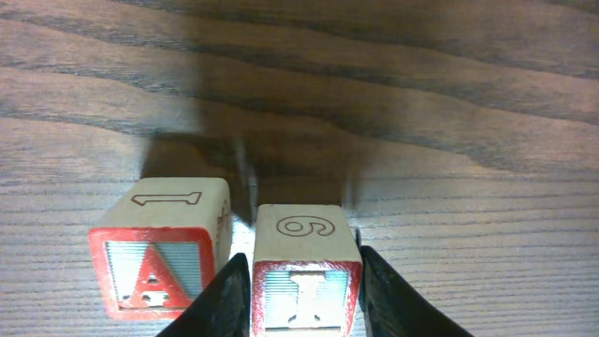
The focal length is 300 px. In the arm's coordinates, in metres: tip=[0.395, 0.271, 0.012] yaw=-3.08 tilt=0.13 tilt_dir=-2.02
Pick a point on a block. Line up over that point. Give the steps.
Block: pixel (161, 238)
Spot straight below the gripper: (295, 278)
Gap right in the image ≈ -0.034 m
Gap up in the image ≈ 0.022 m
Image right, in the arm's axes = (cos(yaw), sin(yaw)) = (cos(-3.08), sin(-3.08)) = (-0.998, -0.062)
Image up, in the arm's axes = (-sin(yaw), cos(yaw)) = (0.062, -0.998)
Move = gap right × image right + gap up × image up = -0.034 × (-0.998, -0.062) + 0.022 × (0.062, -0.998) = (0.035, -0.020) m
Goal = tip + move = (0.395, 0.271) + (0.035, -0.020) = (0.430, 0.251) m
Distance to move = √(0.035² + (-0.020)²) = 0.040 m
Lined up before the move (within 0.02 m)? 0.040 ≥ 0.02, so no
